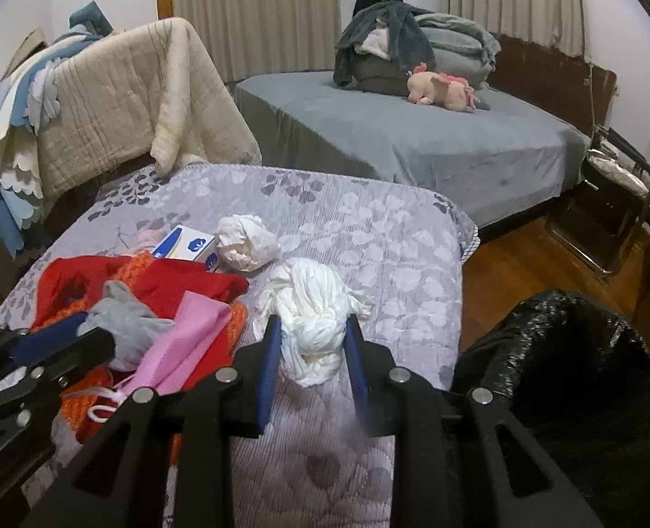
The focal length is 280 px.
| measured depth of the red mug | No red mug visible. |
| depth reading for pixel x=231, y=186 | 36.7 cm. |
| blanket-draped chair (x, y) | x=130, y=96 |
| the blue-grey bed at x=402, y=141 depth value | 58.4 cm. |
| the blue-and-white box at x=185, y=242 to pixel x=490, y=152 dist | 83.9 cm. |
| the crumpled white paper wad at x=311, y=304 depth value | 11.9 cm. |
